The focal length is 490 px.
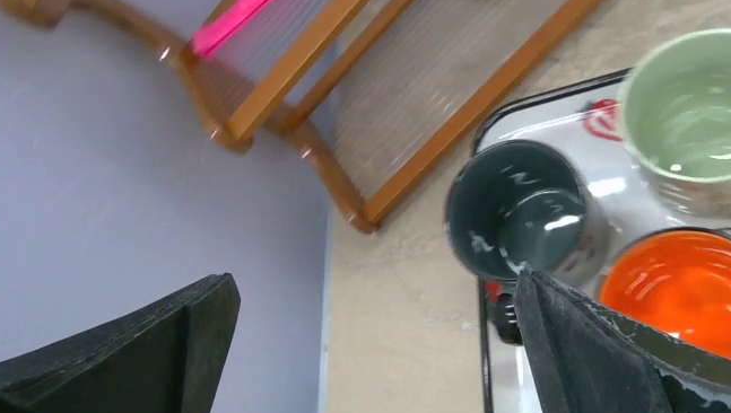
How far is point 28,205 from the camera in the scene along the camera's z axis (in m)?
0.31

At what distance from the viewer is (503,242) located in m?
0.35

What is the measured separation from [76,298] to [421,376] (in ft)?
0.82

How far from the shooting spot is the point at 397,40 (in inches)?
19.66

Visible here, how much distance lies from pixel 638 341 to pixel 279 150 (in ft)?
1.44

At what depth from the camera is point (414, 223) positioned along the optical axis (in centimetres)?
43.5

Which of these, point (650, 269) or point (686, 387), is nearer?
point (686, 387)

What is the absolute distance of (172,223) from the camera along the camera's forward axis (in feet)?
1.27

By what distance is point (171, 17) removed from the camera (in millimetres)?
403

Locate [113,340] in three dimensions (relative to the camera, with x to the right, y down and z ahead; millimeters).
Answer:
(-46, 24, 93)

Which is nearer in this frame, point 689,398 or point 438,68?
point 689,398

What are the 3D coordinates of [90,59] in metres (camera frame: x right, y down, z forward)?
(-0.196, -0.106, 0.361)

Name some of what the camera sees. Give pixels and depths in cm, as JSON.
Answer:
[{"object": "dark grey-green cup", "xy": [516, 211], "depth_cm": 35.6}]

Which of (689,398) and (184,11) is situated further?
(184,11)

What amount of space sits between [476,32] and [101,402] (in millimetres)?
435

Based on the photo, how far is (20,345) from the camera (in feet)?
0.97

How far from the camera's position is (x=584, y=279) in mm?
295

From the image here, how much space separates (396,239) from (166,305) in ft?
1.10
